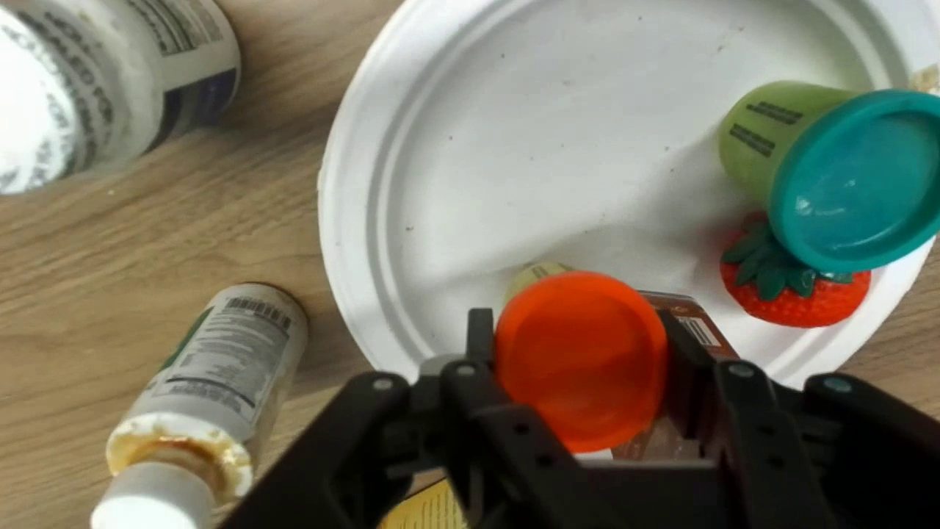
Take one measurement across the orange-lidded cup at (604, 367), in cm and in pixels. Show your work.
Physical size ~ 4.9 cm
Edges: (496, 342), (666, 382)
Size in pixels = sqrt((666 - 496)**2 + (382 - 342)**2) = 175 px
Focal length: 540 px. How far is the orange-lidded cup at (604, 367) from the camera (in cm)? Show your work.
Distance from the camera = focal length * physical size / size in pixels = 540 * 4.9 / 175 = 15.1 cm
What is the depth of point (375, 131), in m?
0.169
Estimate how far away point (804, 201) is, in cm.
14.9
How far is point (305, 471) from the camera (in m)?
0.092
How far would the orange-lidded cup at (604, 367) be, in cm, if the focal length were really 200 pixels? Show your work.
Distance from the camera = focal length * physical size / size in pixels = 200 * 4.9 / 175 = 5.6 cm
